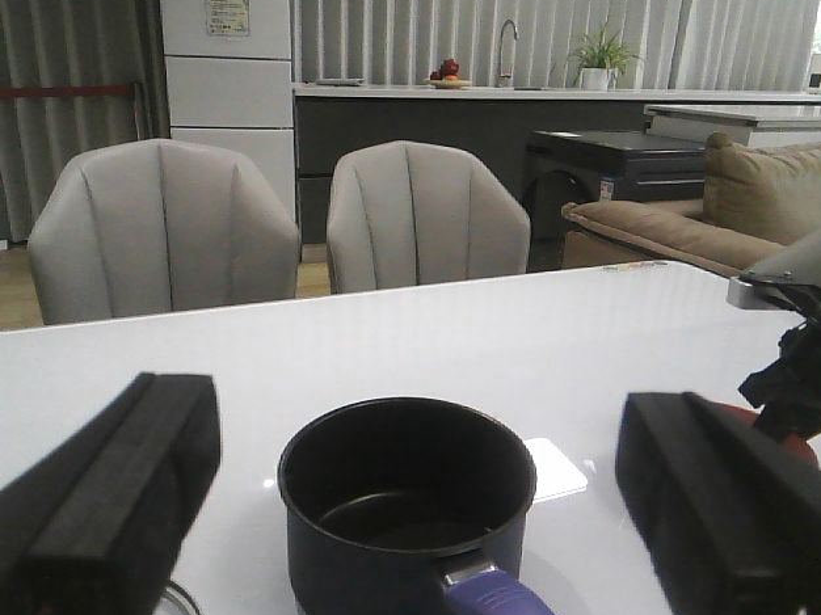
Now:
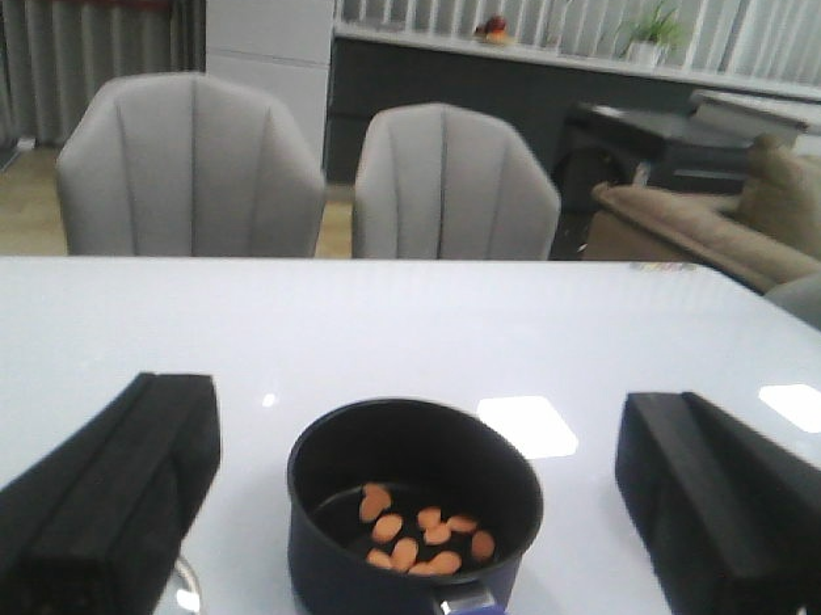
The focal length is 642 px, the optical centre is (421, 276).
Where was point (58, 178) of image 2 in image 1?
[31, 256]
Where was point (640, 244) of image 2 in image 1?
[614, 255]
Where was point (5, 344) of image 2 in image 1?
out of view
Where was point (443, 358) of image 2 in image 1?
[430, 372]
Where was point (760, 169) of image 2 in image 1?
[718, 168]
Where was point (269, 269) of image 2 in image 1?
[249, 311]
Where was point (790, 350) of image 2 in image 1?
[768, 326]
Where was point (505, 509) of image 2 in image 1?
[502, 496]
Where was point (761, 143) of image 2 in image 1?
[714, 142]
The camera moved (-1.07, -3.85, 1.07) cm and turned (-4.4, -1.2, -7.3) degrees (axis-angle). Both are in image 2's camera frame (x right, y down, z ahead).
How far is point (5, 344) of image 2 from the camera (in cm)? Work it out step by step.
In image 1: out of view, so can't triangulate
Depth ~ 63.2 cm
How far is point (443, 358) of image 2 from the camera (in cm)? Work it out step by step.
In image 1: (430, 372)
Lens distortion: small
Without the rotation = (430, 372) rotated by (4.4, 1.2, 7.3) degrees = (434, 323)
Parallax in y = 323 - 358 = -35 px
Pixels from centre = 323 - 276 = 47 px
Depth = (focal length * move down - pixels from centre * move ahead) / parallax = (642 * (-3.85) - 47 * 1.07) / (-35) = (-2471.7 - 50.29) / (-35) = -2521.99 / (-35) = 72.1 cm
